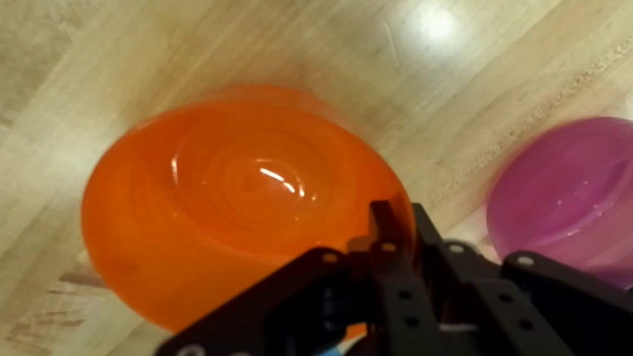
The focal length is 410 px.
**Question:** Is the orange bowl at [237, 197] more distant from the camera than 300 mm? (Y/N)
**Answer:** N.

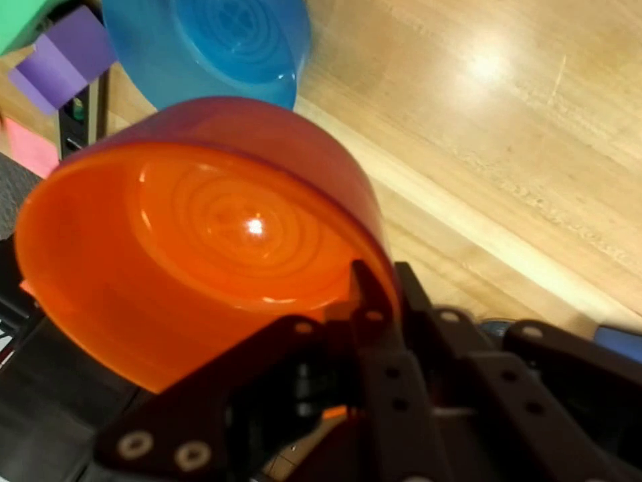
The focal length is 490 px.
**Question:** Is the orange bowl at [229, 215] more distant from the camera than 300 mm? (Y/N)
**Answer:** N.

